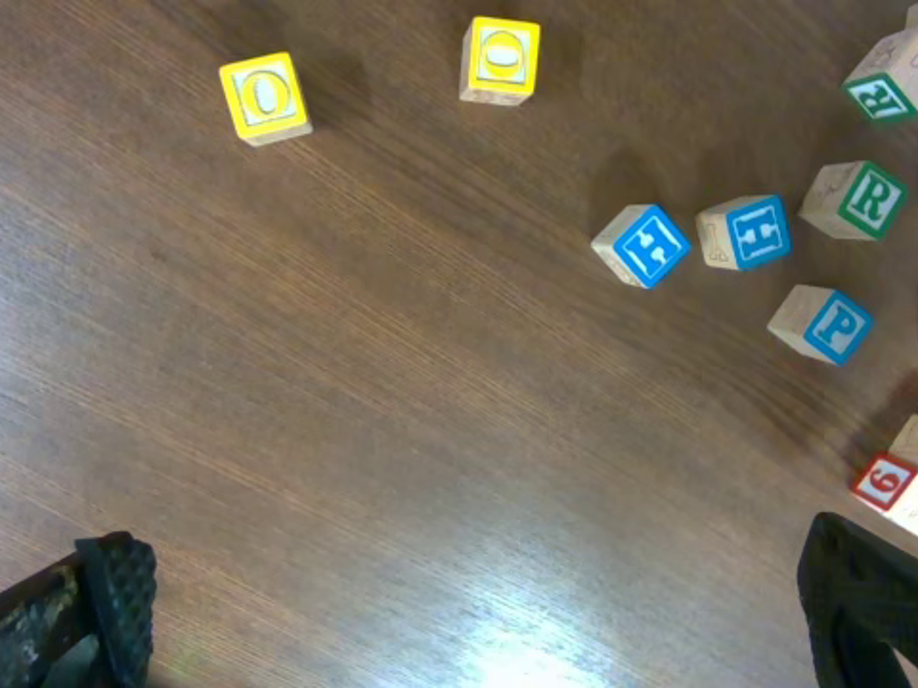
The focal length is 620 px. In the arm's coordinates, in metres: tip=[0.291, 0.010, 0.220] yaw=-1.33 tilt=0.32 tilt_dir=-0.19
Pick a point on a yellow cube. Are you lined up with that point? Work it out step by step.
Yellow cube: pixel (262, 94)
Spot straight below the gripper: (394, 335)
Error right in the image ≈ -0.056 m
Error up in the image ≈ 0.110 m
Image right, in the arm's axes = (cos(yaw), sin(yaw)) = (cos(-1.33), sin(-1.33)) = (0.238, -0.971)
Image up, in the arm's axes = (-sin(yaw), cos(yaw)) = (0.971, 0.238)
Move = error right · image right + error up · image up = -0.056 · (0.238, -0.971) + 0.110 · (0.971, 0.238) = (0.093, 0.081) m
Goal = tip + move = (0.291, 0.010) + (0.093, 0.081) = (0.384, 0.091) m
Length of the move = √(0.093² + 0.081²) = 0.123 m
Lined up (within 0.02 m)? 0.123 ≥ 0.02, so no
